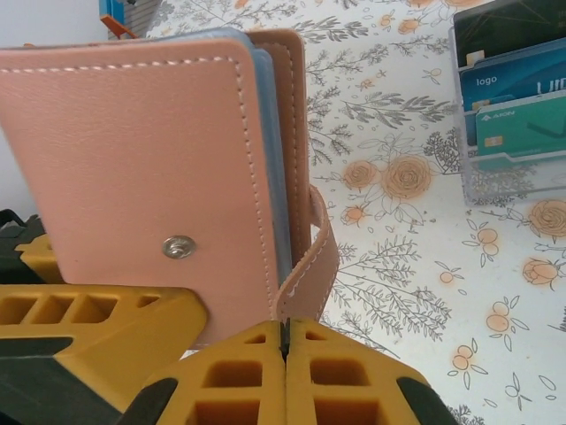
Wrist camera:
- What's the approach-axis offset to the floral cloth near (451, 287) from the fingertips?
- 13.7 centimetres
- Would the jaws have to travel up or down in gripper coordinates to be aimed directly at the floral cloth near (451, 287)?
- down
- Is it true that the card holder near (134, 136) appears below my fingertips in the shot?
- no
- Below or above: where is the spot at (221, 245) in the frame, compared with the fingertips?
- above
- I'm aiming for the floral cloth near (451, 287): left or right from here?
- right
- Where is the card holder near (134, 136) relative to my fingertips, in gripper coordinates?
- left by 3.5 centimetres / up by 5.2 centimetres / forward by 1.1 centimetres
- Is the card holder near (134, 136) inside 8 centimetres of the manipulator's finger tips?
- yes
